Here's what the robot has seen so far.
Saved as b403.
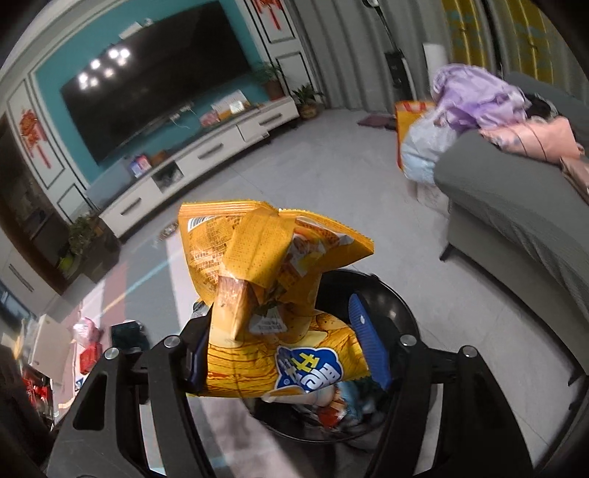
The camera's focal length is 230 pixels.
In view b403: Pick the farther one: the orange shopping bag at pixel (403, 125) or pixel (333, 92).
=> pixel (333, 92)
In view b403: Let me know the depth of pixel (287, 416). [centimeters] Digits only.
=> 21.7
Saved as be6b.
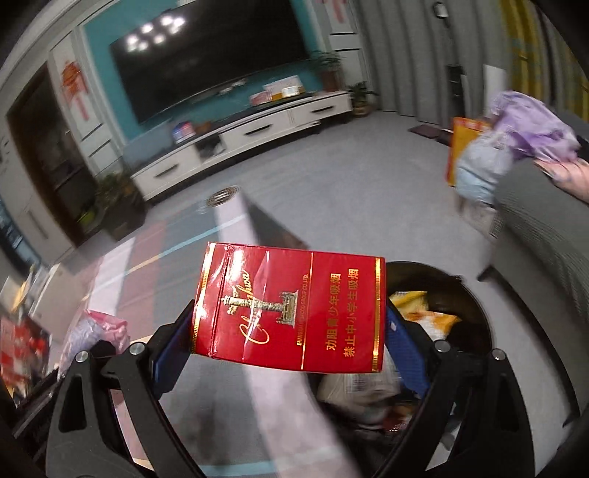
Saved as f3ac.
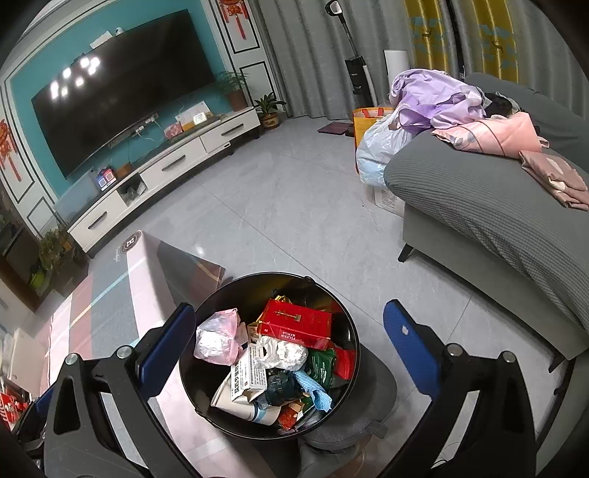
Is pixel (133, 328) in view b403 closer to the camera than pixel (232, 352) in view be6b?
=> no
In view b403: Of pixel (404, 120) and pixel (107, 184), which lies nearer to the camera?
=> pixel (404, 120)
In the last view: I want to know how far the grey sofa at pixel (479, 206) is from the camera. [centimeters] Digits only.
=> 33.8
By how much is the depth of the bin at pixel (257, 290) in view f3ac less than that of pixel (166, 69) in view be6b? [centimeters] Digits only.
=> 98.5
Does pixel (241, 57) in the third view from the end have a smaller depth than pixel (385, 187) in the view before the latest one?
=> no
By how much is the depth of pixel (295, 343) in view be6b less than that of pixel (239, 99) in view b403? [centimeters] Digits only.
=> 175.0
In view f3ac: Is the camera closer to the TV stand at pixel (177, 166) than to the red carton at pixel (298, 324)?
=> no
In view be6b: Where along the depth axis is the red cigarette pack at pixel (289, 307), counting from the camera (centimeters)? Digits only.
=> 9.4
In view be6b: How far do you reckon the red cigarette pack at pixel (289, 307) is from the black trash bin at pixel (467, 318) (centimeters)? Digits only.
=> 26.1
